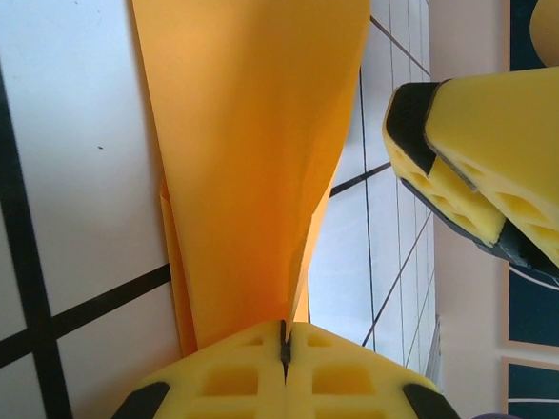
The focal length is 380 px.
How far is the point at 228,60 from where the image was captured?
99 mm

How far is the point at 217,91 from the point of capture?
0.314 feet

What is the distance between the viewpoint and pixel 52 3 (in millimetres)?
61

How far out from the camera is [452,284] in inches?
25.94

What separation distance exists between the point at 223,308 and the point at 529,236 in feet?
0.271

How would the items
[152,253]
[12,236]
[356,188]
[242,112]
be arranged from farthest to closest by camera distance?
[356,188], [242,112], [152,253], [12,236]

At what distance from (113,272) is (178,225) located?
18mm

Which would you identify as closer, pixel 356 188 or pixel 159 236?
pixel 159 236

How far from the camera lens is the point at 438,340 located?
0.669m

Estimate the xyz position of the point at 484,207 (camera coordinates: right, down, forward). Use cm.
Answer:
(6.7, -0.1, 12.3)

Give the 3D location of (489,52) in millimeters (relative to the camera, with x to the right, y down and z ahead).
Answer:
(324, -242, 572)

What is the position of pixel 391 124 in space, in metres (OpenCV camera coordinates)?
(0.033, -0.025, 0.109)

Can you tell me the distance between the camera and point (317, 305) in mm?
164

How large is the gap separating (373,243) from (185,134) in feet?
0.620

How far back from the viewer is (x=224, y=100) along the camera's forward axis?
9.8 centimetres

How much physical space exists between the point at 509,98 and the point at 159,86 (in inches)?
2.97

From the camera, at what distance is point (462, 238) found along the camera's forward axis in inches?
24.84

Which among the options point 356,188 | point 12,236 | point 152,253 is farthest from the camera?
point 356,188

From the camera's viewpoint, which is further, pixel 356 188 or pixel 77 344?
pixel 356 188

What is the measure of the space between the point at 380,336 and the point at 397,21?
26.7 centimetres

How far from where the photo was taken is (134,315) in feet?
0.252

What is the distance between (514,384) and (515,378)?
1.1cm
